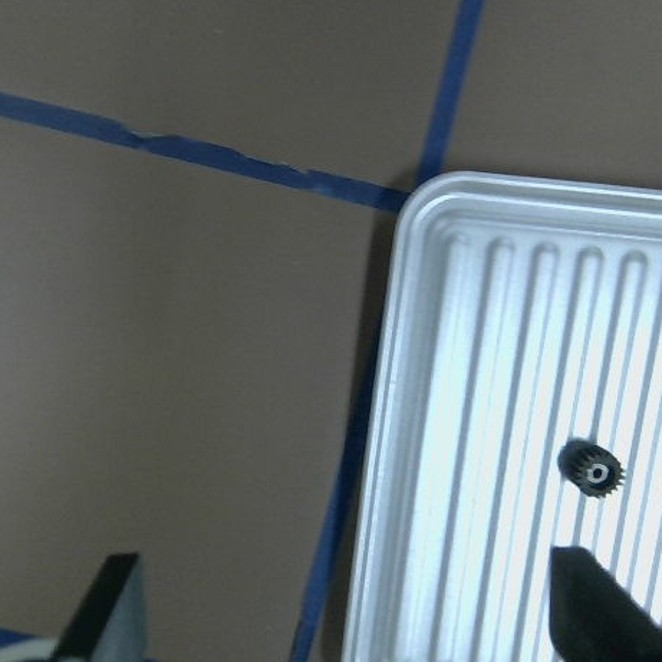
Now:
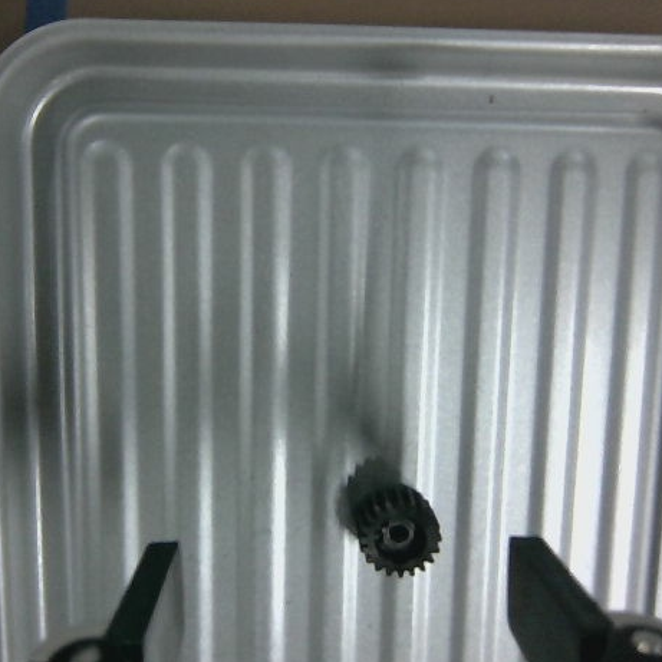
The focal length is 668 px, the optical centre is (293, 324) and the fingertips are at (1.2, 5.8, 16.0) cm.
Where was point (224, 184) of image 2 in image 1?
[524, 263]
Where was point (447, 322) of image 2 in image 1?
[637, 351]
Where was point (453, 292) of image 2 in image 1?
[643, 335]
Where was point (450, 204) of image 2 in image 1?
[648, 284]
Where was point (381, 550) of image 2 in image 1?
[588, 481]
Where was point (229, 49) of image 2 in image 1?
[539, 190]
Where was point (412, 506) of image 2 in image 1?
[606, 458]
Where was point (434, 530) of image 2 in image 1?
[619, 473]
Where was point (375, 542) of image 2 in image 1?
[585, 476]
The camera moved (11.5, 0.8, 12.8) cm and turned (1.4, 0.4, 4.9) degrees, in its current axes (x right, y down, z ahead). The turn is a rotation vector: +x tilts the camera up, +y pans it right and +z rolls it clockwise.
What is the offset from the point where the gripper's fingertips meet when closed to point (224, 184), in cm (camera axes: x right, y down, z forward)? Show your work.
Match in image 1: (524, 263)
Lens distortion: small
Corrected for the turn = (524, 263) rotated by (-1.4, -0.4, -4.9) degrees = (513, 260)
Shift in x = 513 - 224 = 289 px
Pixels from centre = 513 - 293 = 220 px
Depth = (focal length * move right - pixels from centre * move ahead) / shift = (668 * 11.5 - 220 * 12.8) / 289 = (7682 - 2816) / 289 = 4866 / 289 = 16.8 cm
Right of the camera = (x - centre x) * depth / focal length = (224 - 293) * 16.8 / 668 = -1.7 cm
Down from the camera = (y - centre y) * depth / focal length = (184 - 324) * 16.8 / 668 = -3.5 cm
From the fingertips = (right, down, depth) - fingertips = (-1.7, -3.5, 16.8) - (1.2, 5.8, 16.0) = (-2.9, -9.3, 0.8) cm
Between the fingers? no
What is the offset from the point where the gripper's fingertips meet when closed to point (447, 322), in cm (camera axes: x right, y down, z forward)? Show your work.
Match in image 1: (637, 351)
Lens distortion: small
Corrected for the turn = (637, 351) rotated by (-1.4, -0.4, -4.9) degrees = (633, 338)
Shift in x = 633 - 447 = 186 px
Pixels from centre = 633 - 293 = 340 px
Depth = (focal length * move right - pixels from centre * move ahead) / shift = (668 * 11.5 - 340 * 12.8) / 186 = (7682 - 4352) / 186 = 3330 / 186 = 17.9 cm
Right of the camera = (x - centre x) * depth / focal length = (447 - 293) * 17.9 / 668 = 4.1 cm
Down from the camera = (y - centre y) * depth / focal length = (322 - 324) * 17.9 / 668 = -0.1 cm
From the fingertips = (right, down, depth) - fingertips = (4.1, -0.1, 17.9) - (1.2, 5.8, 16.0) = (2.9, -5.9, 1.9) cm
Between the fingers? no
